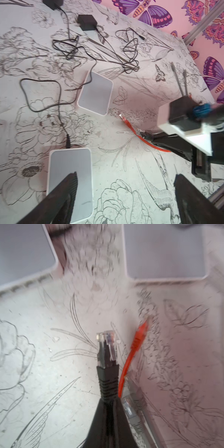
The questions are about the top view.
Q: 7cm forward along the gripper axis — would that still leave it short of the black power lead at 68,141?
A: yes
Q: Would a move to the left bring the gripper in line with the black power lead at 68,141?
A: yes
